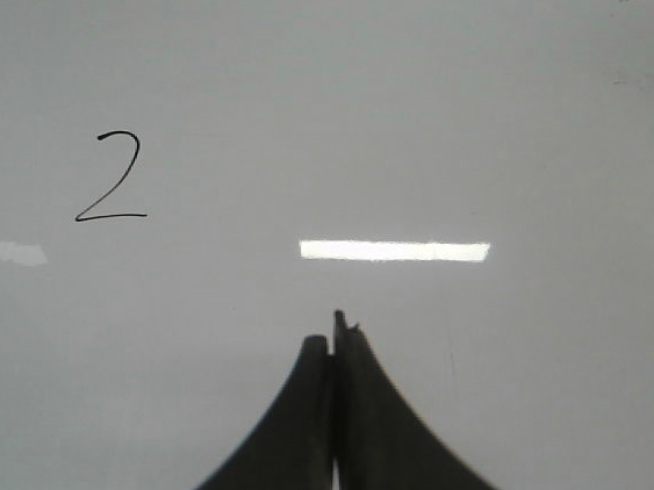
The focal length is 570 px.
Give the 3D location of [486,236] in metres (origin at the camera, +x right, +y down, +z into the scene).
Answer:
(0.102, -0.006, 0.368)

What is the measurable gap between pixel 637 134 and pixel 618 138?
1.2 centimetres

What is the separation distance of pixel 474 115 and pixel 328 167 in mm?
102

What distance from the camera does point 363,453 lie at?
0.244 ft

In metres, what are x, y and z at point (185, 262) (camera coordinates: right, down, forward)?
(-0.093, 0.012, 0.377)

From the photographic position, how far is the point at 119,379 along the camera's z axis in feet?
1.222

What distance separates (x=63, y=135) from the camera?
0.389 meters

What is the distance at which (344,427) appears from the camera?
0.088 metres

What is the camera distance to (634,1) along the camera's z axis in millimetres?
374

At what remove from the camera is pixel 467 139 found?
1.226 ft

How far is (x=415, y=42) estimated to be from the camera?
38.1 centimetres

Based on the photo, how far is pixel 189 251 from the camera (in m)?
0.378

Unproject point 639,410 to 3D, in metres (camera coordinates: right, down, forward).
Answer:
(0.190, 0.100, 0.356)

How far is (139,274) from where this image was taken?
0.378 m

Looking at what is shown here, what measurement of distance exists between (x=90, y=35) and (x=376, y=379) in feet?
1.262

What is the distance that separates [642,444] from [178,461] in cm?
28.5

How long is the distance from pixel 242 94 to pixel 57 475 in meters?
0.271

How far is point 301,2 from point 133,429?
0.301 m
